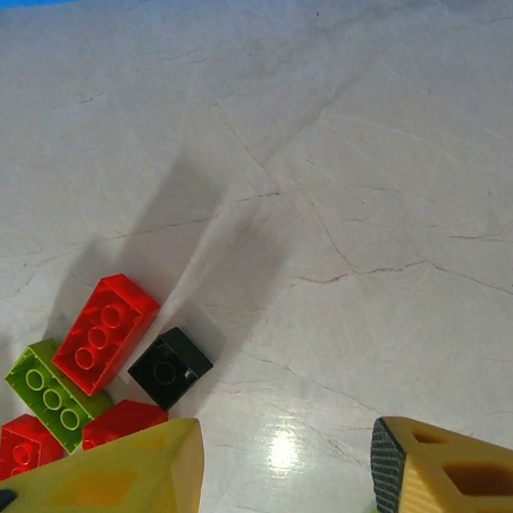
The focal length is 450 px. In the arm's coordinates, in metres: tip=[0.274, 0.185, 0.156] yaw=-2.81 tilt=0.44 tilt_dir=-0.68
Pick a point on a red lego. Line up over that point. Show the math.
Red lego: at (104, 331)
Going straight down, the gripper lands at: (353, 316)
Offset right in the picture ≈ -0.135 m
Offset up in the picture ≈ -0.009 m
Picture right, in the arm's axes = (cos(yaw), sin(yaw)) = (cos(-2.81), sin(-2.81)) = (-0.946, -0.326)
Picture up, in the arm's axes = (-sin(yaw), cos(yaw)) = (0.326, -0.946)
Move = offset right × picture right + offset up × picture up = -0.135 × (-0.946, -0.326) + (-0.009) × (0.326, -0.946) = (0.125, 0.053) m
Goal = tip + move = (0.274, 0.185) + (0.125, 0.053) = (0.399, 0.238) m
Distance to move = √(0.125² + 0.053²) = 0.136 m
Lined up before moving (within 0.02 m)? 0.136 ≥ 0.02, so no
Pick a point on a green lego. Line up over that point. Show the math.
Green lego: at (50, 386)
Going straight down, the gripper lands at: (353, 316)
Offset right in the picture ≈ -0.180 m
Offset up in the picture ≈ -0.046 m
Picture right, in the arm's axes = (cos(yaw), sin(yaw)) = (cos(-2.81), sin(-2.81)) = (-0.946, -0.326)
Picture up, in the arm's axes = (-sin(yaw), cos(yaw)) = (0.326, -0.946)
Move = offset right × picture right + offset up × picture up = -0.180 × (-0.946, -0.326) + (-0.046) × (0.326, -0.946) = (0.155, 0.102) m
Goal = tip + move = (0.274, 0.185) + (0.155, 0.102) = (0.429, 0.287) m
Distance to move = √(0.155² + 0.102²) = 0.186 m
Lined up before moving (within 0.02 m)? 0.186 ≥ 0.02, so no
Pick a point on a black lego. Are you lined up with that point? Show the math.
Black lego: at (170, 366)
Going straight down, the gripper lands at: (353, 316)
Offset right in the picture ≈ -0.096 m
Offset up in the picture ≈ -0.027 m
Picture right, in the arm's axes = (cos(yaw), sin(yaw)) = (cos(-2.81), sin(-2.81)) = (-0.946, -0.326)
Picture up, in the arm's axes = (-sin(yaw), cos(yaw)) = (0.326, -0.946)
Move = offset right × picture right + offset up × picture up = -0.096 × (-0.946, -0.326) + (-0.027) × (0.326, -0.946) = (0.082, 0.057) m
Goal = tip + move = (0.274, 0.185) + (0.082, 0.057) = (0.356, 0.242) m
Distance to move = √(0.082² + 0.057²) = 0.100 m
Lined up (within 0.02 m)? 0.100 ≥ 0.02, so no
